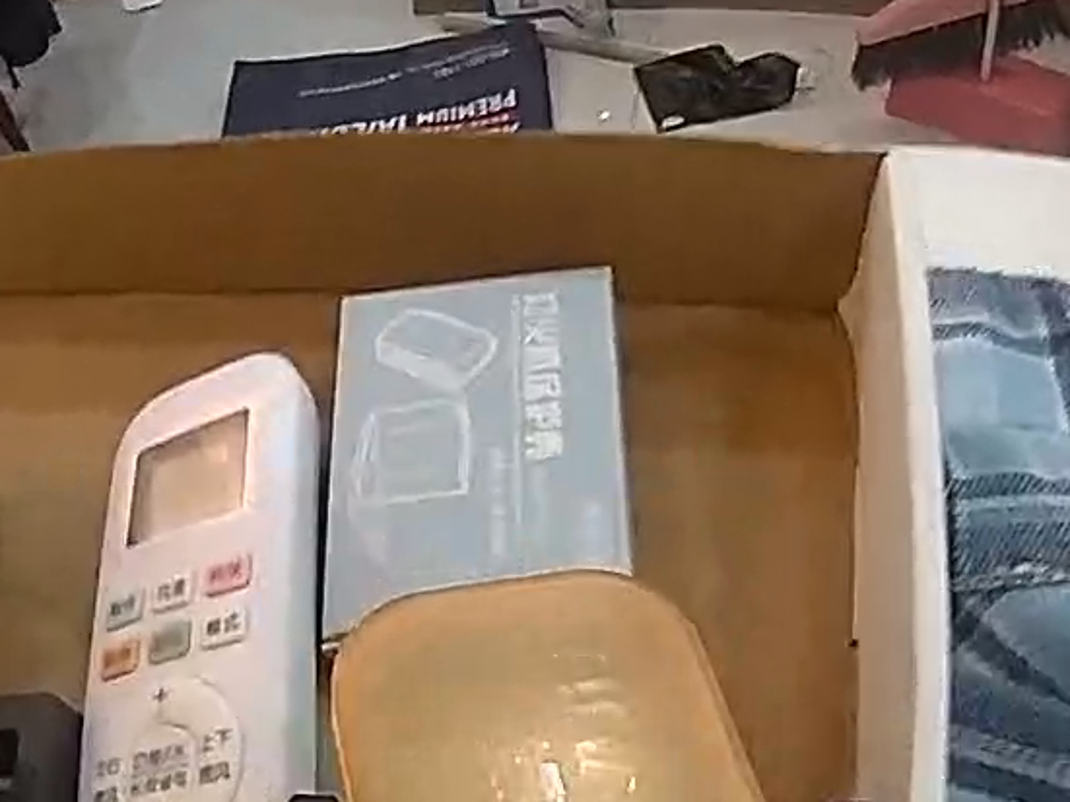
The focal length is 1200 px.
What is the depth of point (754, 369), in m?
0.206
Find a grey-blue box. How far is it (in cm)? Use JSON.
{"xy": [480, 412], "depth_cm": 18.3}
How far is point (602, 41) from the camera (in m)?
1.513
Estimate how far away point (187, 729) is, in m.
0.162
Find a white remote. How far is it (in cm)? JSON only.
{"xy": [200, 659], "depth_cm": 16.8}
